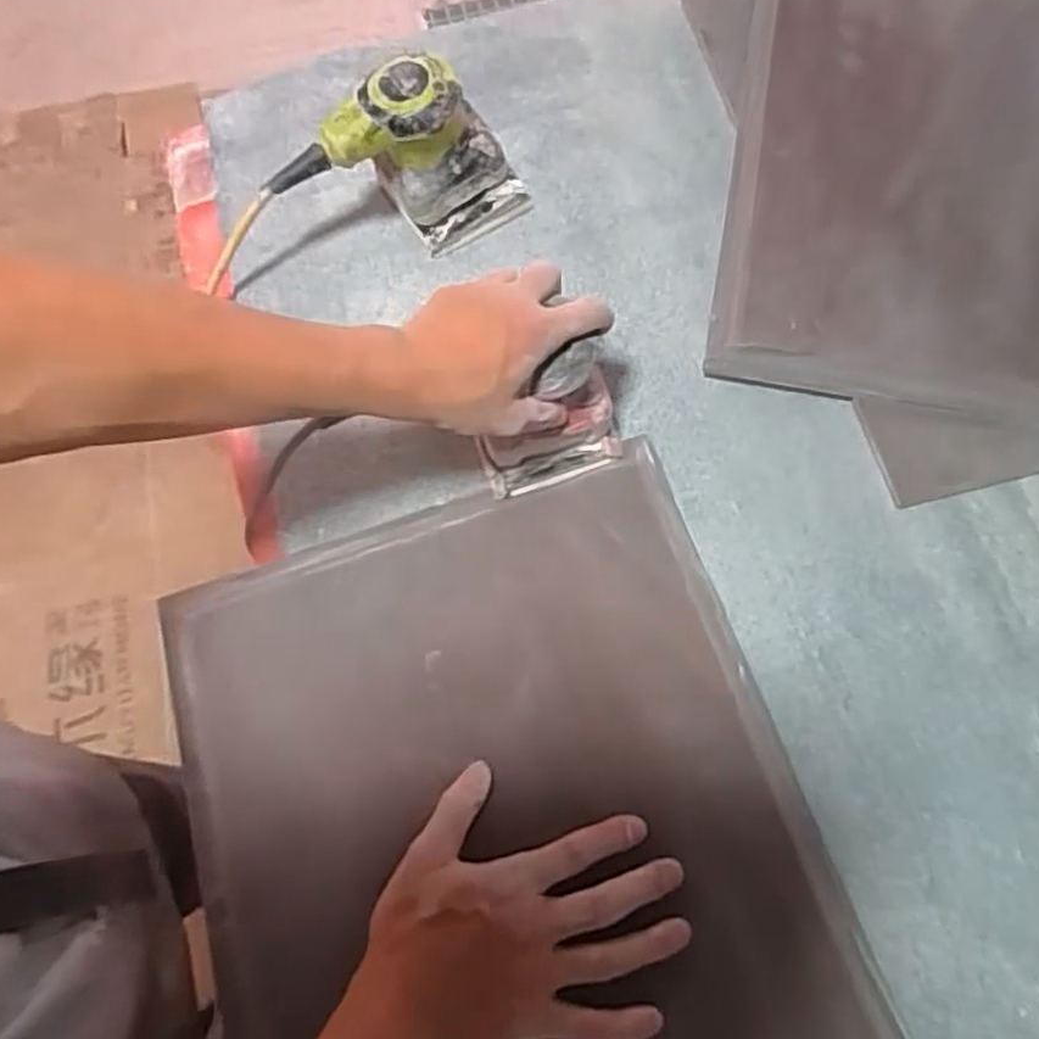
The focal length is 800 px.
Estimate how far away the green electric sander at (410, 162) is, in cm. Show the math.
Edges: (364, 76), (471, 240)
Actual span ≈ 15.9 cm
Apparent span = √((471 - 364)² + (240 - 76)²) = 196 px
Distance = focal length · actual span / apparent span = 800 · 15.9 / 196 = 64.9 cm
